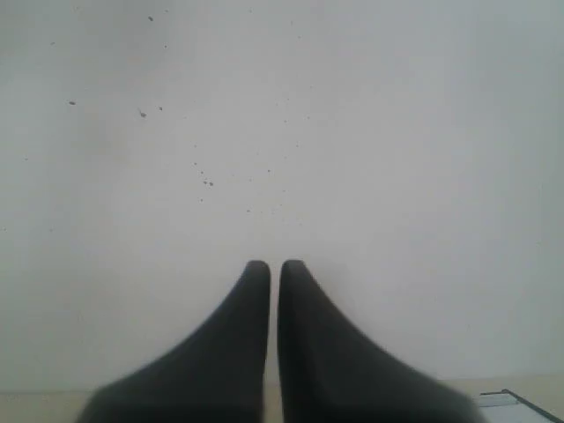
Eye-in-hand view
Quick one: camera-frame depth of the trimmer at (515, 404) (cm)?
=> 61.6
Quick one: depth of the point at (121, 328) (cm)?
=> 64.4
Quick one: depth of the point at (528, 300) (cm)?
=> 81.8
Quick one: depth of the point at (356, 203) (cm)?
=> 71.7
